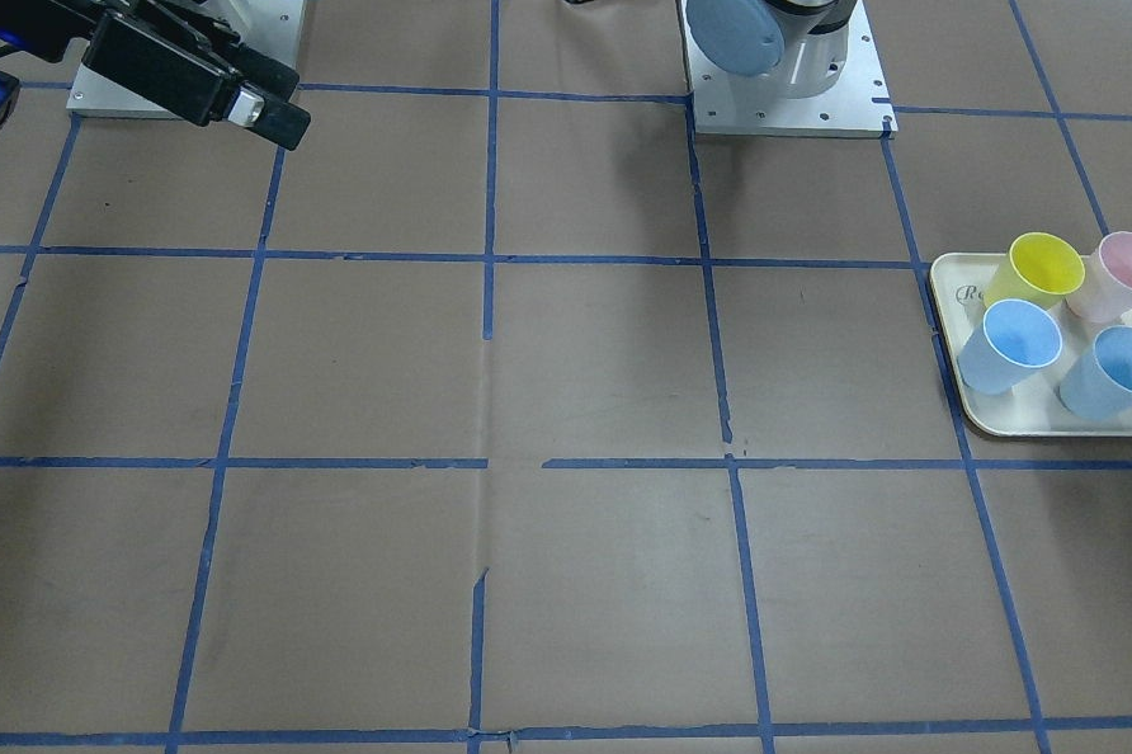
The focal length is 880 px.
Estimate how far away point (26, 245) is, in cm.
94.7
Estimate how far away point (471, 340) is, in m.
0.914
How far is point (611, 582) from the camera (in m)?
0.802
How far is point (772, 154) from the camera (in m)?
1.061
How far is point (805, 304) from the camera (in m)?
0.957
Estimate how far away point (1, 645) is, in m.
0.747
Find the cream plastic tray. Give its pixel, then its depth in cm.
(1045, 334), 86.8 cm
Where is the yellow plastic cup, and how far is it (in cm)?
(1039, 268), 94.4 cm
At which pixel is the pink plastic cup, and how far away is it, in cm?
(1104, 293), 91.1 cm
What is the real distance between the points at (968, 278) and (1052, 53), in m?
0.410
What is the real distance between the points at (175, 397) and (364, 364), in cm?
18.5
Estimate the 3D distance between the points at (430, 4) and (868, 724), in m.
0.968
